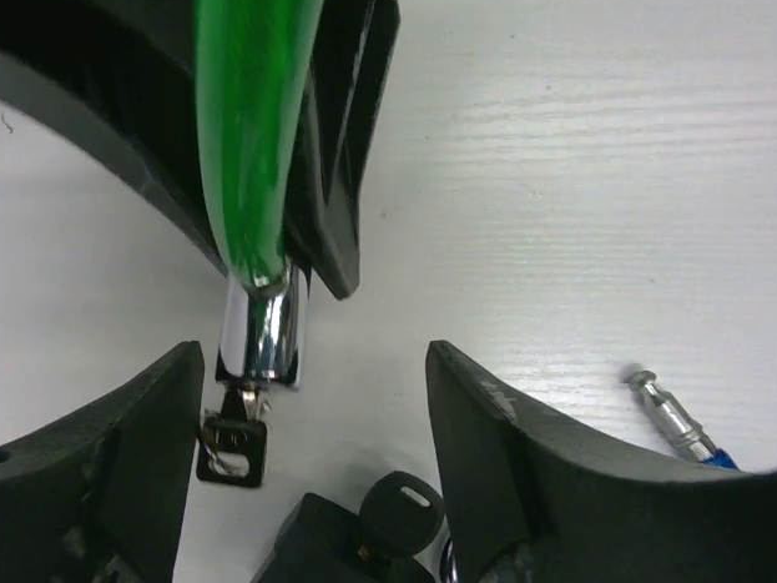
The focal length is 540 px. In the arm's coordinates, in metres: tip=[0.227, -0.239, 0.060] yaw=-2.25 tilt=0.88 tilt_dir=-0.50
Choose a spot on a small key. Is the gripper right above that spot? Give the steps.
Small key: at (400, 513)
Spot straight below the gripper: (315, 352)
Error right in the image ≈ 0.022 m
Error up in the image ≈ -0.058 m
Image right, in the arm's axes = (cos(yaw), sin(yaw)) = (cos(-2.25), sin(-2.25)) = (-0.628, -0.778)
Image up, in the arm's axes = (-sin(yaw), cos(yaw)) = (0.778, -0.628)
Move = error right × image right + error up × image up = 0.022 × (-0.628, -0.778) + (-0.058) × (0.778, -0.628) = (-0.059, 0.019) m
Goal = tip + move = (0.227, -0.239) + (-0.059, 0.019) = (0.168, -0.220) m
Distance to move = √((-0.059)² + 0.019²) = 0.062 m
Lined up (within 0.02 m)? 0.062 ≥ 0.02, so no
